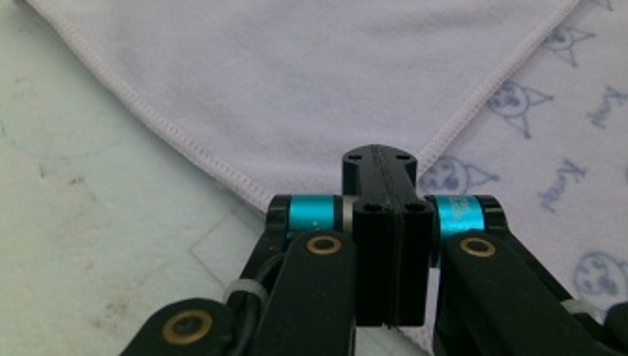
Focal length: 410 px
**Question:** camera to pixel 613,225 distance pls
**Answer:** Approx. 14.1 centimetres

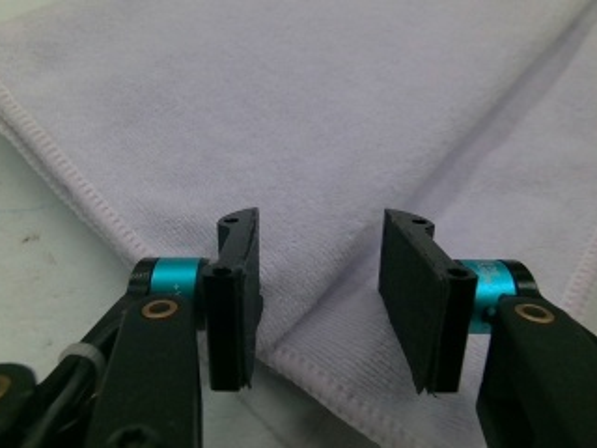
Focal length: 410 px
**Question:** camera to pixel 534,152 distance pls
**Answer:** Approx. 15.7 centimetres

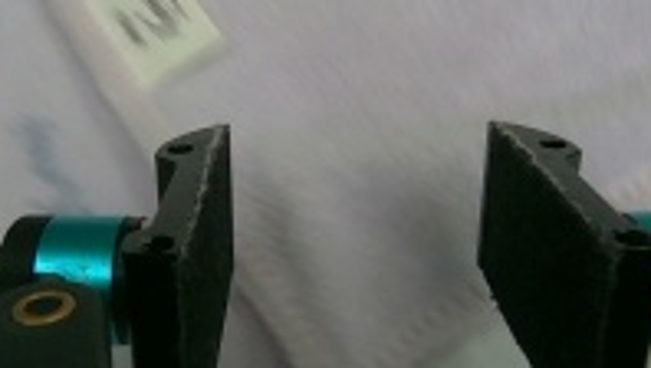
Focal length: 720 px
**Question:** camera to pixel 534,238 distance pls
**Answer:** Approx. 8.6 centimetres

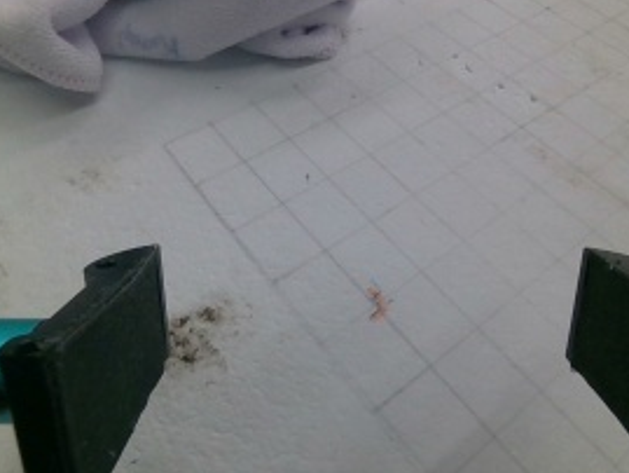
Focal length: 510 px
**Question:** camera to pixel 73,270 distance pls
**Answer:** Approx. 15.4 centimetres

